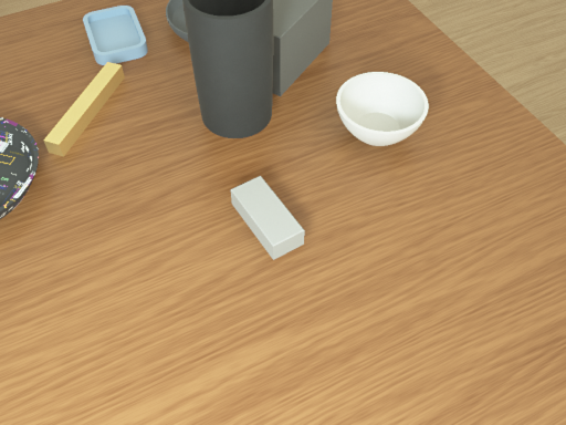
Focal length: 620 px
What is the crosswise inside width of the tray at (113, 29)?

4.5 cm

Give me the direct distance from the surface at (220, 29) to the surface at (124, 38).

22.1 cm

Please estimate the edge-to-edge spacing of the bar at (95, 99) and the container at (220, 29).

9.2 cm

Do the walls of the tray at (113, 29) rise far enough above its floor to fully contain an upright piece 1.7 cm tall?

No

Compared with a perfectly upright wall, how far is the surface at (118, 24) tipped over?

90 degrees

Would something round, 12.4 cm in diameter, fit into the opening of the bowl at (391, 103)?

No

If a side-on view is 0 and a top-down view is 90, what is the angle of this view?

52 degrees

